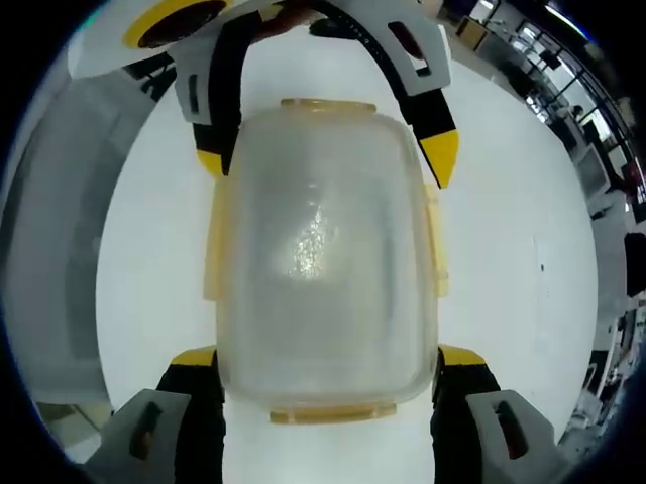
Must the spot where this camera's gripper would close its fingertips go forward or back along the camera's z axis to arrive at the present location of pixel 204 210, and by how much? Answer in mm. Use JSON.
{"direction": "forward", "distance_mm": 36}

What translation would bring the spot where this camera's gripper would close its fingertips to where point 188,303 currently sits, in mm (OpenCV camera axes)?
(-125, -10, 19)

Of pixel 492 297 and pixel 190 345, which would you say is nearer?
pixel 190 345

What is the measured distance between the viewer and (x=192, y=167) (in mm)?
171

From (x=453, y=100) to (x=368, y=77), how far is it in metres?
0.146

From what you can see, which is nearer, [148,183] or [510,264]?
[148,183]

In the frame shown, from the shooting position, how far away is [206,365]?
7.2cm

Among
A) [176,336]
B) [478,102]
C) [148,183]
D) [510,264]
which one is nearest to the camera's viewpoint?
[176,336]

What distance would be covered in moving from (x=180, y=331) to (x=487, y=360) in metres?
0.302

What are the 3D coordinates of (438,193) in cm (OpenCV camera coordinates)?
(11.2, -5.5, 18.8)

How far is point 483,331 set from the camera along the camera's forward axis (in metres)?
0.165

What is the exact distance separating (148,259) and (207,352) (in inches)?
5.28

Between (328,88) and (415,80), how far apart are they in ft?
0.642

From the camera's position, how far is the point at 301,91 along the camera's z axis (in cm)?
20.2

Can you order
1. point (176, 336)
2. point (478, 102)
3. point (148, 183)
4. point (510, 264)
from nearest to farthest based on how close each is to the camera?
point (176, 336), point (148, 183), point (510, 264), point (478, 102)

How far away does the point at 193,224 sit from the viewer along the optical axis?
160 millimetres

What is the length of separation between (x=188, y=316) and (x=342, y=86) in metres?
0.299

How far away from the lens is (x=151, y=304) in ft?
0.463

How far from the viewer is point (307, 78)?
0.687 ft

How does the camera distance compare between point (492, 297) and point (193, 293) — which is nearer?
point (193, 293)

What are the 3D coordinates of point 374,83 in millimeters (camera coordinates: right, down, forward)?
(66, -222, 219)

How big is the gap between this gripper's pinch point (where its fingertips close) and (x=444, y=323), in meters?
0.102

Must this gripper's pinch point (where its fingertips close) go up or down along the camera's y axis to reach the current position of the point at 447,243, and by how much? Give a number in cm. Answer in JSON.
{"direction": "up", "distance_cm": 6.0}

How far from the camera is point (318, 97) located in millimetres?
201

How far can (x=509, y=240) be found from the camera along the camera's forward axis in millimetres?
190

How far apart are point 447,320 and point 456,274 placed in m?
0.043

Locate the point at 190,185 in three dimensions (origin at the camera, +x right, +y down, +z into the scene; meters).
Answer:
(-0.129, -0.060, 0.167)
